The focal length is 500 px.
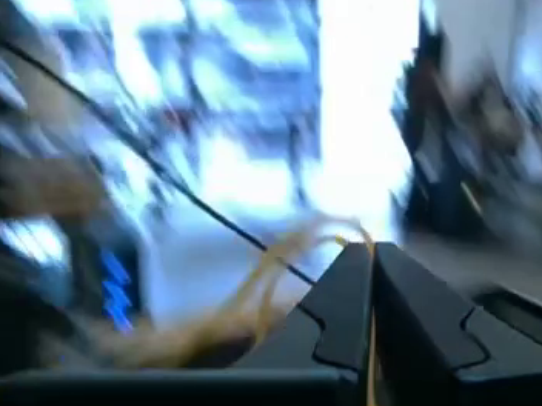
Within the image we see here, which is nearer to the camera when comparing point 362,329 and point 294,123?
point 362,329

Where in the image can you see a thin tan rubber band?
[291, 251]

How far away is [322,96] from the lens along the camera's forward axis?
3446mm

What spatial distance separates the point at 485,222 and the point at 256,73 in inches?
73.19

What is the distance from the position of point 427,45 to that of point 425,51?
0.043m

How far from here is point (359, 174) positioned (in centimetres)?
349.4

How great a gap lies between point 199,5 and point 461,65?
180.7 centimetres

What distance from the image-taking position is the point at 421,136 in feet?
11.280

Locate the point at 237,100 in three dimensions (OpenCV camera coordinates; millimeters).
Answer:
(-211, -680, 3373)

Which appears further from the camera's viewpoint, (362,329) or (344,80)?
(344,80)

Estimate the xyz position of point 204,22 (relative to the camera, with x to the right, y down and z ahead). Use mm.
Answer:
(-424, -1168, 3282)

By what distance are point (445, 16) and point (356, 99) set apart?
846 mm

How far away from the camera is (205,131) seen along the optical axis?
3370 mm

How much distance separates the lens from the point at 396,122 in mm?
3440

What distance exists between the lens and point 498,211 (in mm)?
3318

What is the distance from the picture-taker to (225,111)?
11.043 ft

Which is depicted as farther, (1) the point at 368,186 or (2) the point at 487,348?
(1) the point at 368,186

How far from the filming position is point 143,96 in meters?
3.269
